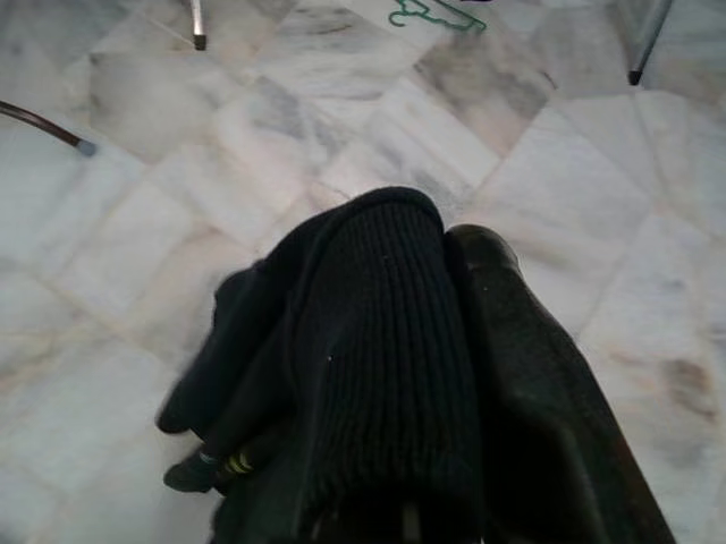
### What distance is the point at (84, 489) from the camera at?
Approximately 26.6 in.

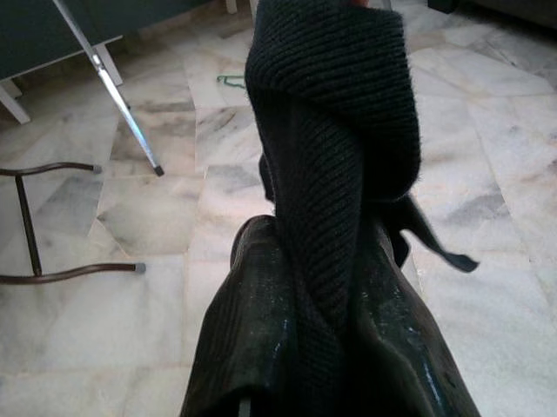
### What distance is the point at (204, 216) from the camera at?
Approximately 39.4 in.

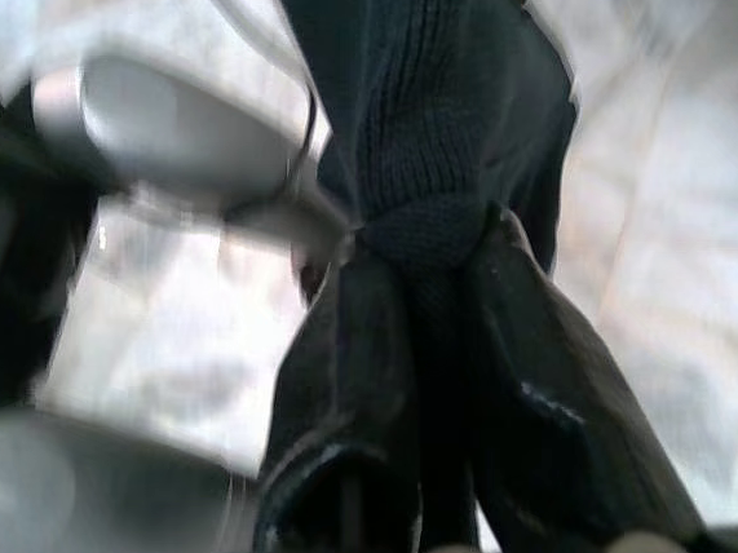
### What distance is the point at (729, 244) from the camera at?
Approximately 36.0 in.

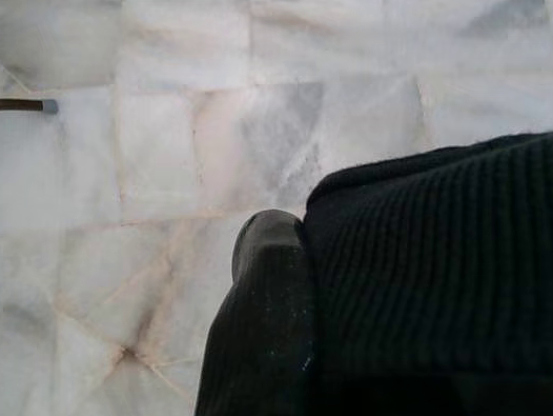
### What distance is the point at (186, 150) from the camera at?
Approximately 30.6 in.

